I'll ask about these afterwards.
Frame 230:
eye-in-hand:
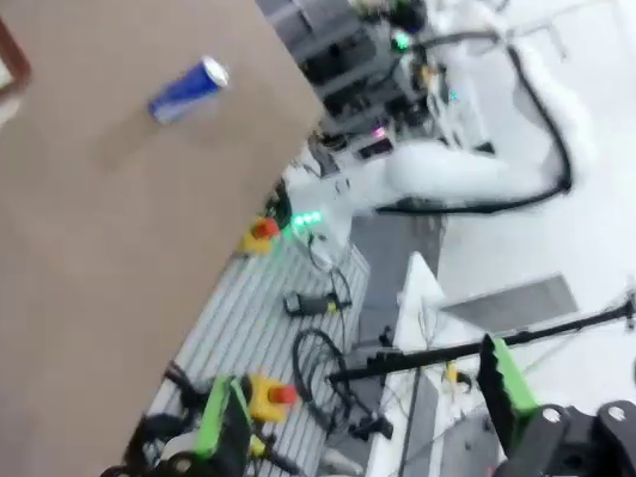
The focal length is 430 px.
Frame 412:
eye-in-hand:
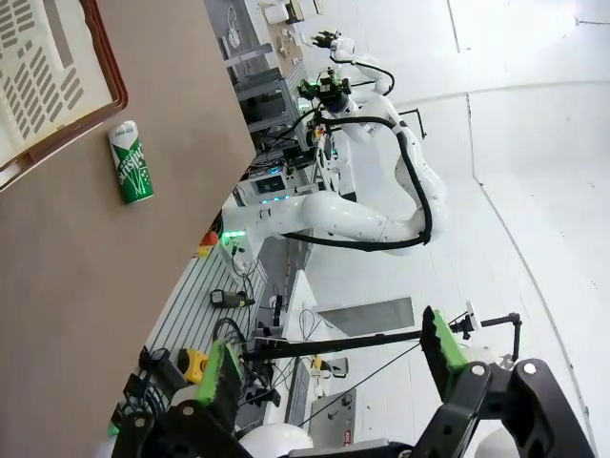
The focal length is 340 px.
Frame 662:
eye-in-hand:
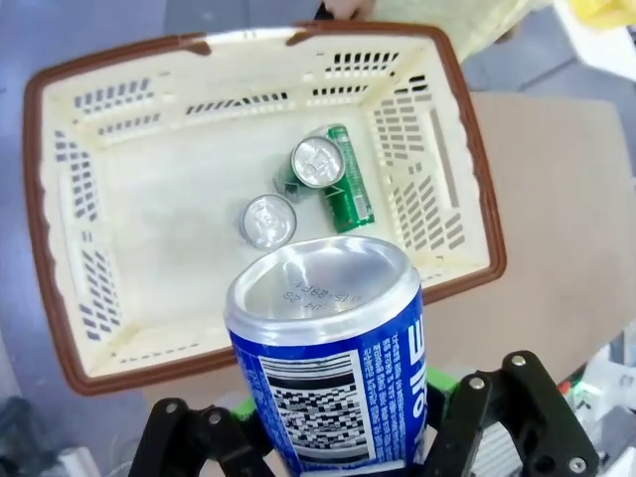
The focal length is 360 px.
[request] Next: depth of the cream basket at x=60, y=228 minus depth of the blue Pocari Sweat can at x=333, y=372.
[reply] By about 5.7 inches.
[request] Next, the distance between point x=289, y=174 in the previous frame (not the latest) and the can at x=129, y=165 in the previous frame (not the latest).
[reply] It's about 109.3 inches.
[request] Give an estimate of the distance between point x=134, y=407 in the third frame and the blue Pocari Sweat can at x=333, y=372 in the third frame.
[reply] 52.8 inches
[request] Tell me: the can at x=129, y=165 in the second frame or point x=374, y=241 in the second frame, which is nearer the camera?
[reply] The can at x=129, y=165 in the second frame is closer to the camera.
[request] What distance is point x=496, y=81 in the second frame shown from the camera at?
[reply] Maybe 135.5 inches.
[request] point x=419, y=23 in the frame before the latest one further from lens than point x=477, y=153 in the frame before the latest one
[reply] Nope.
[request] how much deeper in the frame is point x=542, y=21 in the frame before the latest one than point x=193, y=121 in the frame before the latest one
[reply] 79.7 inches, approximately.
